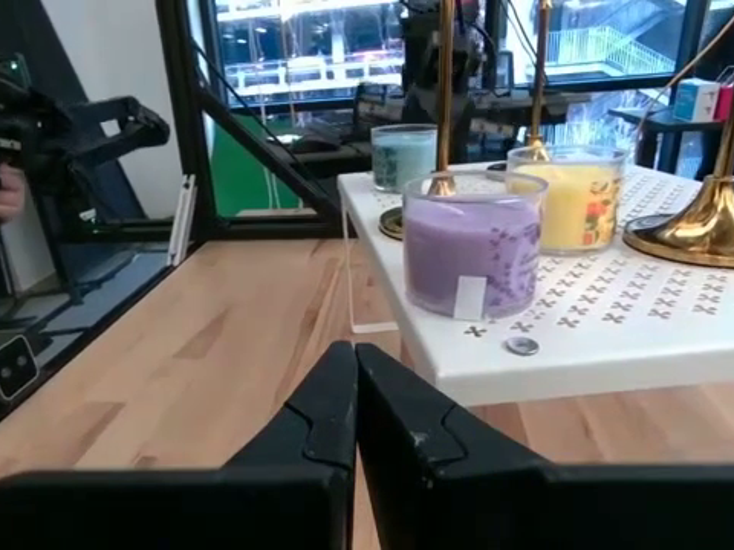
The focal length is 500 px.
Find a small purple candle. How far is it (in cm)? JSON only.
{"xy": [473, 228], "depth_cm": 16.6}
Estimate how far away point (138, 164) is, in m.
3.680
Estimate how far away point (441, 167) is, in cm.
26.1
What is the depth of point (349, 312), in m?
0.530
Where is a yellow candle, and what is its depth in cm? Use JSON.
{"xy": [584, 184], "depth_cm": 21.3}
